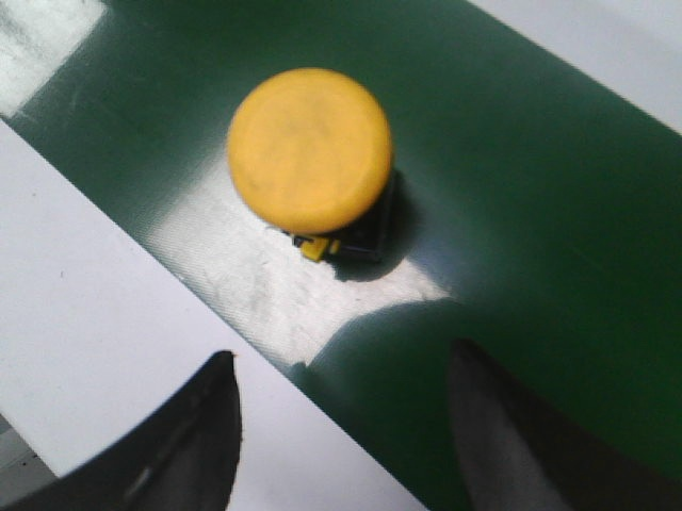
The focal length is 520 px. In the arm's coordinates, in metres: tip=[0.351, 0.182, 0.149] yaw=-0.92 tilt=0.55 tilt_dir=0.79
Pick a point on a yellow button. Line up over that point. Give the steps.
Yellow button: at (309, 137)
Where the gripper would land: (366, 371)
Error right in the picture ≈ -0.007 m
Error up in the picture ≈ 0.055 m
Picture right, in the arm's axes = (cos(yaw), sin(yaw)) = (cos(-0.92), sin(-0.92)) = (0.606, -0.796)
Picture up, in the arm's axes = (-sin(yaw), cos(yaw)) = (0.796, 0.606)
Move = error right × picture right + error up × picture up = -0.007 × (0.606, -0.796) + 0.055 × (0.796, 0.606) = (0.040, 0.039) m
Goal = tip + move = (0.351, 0.182) + (0.040, 0.039) = (0.391, 0.221) m
Length of the move = √(0.040² + 0.039²) = 0.056 m
Lined up before the move (within 0.02 m)? 0.056 ≥ 0.02, so no
